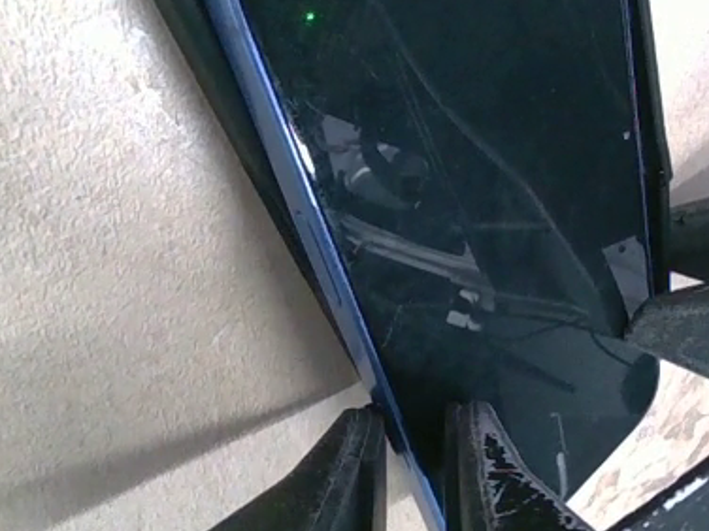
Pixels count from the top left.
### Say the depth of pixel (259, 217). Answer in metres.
0.131

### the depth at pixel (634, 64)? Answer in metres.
0.142

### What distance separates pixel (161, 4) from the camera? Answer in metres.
0.107

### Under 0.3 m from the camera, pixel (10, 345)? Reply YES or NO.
YES.

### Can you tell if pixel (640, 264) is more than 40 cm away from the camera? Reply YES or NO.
NO.

